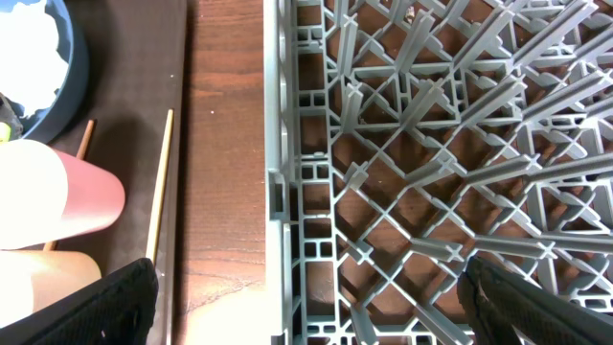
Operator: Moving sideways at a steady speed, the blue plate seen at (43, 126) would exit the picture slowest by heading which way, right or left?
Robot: right
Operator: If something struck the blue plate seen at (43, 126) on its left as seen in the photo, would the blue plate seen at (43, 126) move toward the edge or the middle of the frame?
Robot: the middle
